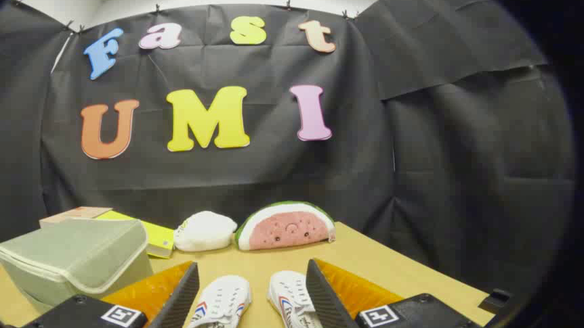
Estimate the real-world distance between the spot at pixel x=407, y=210 and the spot at pixel x=73, y=184. Report lengths in cm. Answer in JSON.
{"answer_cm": 156.1}
I want to know how far the spot at pixel x=247, y=194 is from the camera. Report lengths in cm. Answer in JSON.
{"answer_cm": 87.2}
What's the depth of the spot at pixel x=234, y=207 in this frame? Report lengths in cm. Answer in JSON.
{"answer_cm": 85.0}
Estimate the true distance between the spot at pixel x=234, y=207 and the spot at pixel x=305, y=109. Report lengths in cm. Answer in JSON.
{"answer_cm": 57.9}
distance camera the spot at pixel x=305, y=83
Report lengths in cm. Answer in JSON.
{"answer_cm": 96.6}
Quick one: the spot at pixel x=368, y=255 or the spot at pixel x=73, y=184, which is farther out from the camera? Answer in JSON.
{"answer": "spot at pixel x=73, y=184"}
